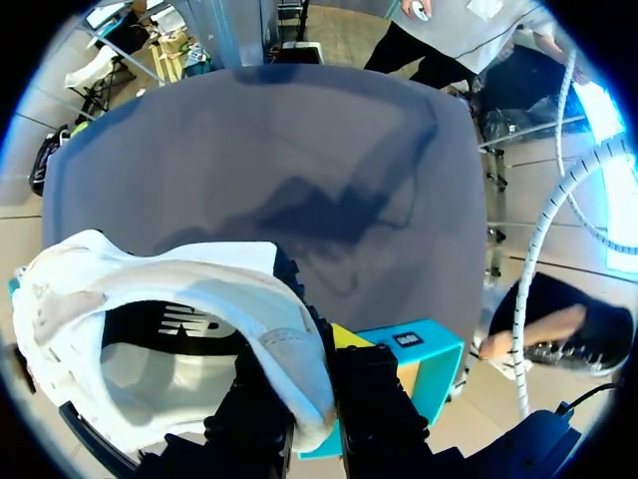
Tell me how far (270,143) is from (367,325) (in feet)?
1.447

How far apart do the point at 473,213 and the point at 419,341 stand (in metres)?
0.379

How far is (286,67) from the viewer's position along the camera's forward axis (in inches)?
14.52

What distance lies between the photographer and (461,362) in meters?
0.514

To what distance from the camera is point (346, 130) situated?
40.2 centimetres

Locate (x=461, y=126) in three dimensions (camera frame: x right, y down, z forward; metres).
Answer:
(0.427, -0.352, 0.446)

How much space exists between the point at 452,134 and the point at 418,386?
729mm

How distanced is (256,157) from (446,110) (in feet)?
1.777

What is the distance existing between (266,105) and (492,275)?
2.037 meters

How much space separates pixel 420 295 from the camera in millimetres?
455

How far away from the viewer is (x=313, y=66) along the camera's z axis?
377 mm

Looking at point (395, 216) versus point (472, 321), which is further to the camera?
point (472, 321)

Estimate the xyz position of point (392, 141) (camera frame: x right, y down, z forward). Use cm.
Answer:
(17.0, -23.5, 41.8)

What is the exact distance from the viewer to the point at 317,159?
1.308 feet

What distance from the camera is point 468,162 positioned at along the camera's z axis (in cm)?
45.6

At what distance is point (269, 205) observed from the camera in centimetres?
39.3

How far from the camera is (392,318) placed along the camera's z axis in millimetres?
448

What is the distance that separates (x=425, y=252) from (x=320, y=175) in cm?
29.5

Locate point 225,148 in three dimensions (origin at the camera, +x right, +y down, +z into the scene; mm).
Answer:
(-187, -196, 370)

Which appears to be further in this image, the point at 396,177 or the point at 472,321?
the point at 472,321

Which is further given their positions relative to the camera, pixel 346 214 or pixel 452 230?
pixel 452 230
